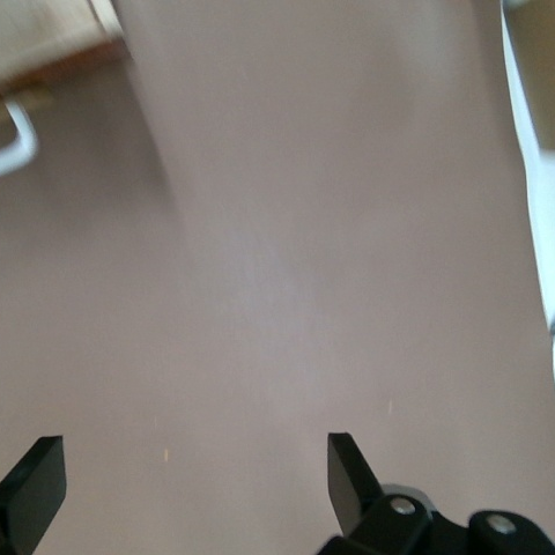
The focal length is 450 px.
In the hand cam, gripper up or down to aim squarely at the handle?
Up
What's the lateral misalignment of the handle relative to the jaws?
Left: 7.2 inches
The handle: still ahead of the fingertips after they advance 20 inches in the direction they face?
No
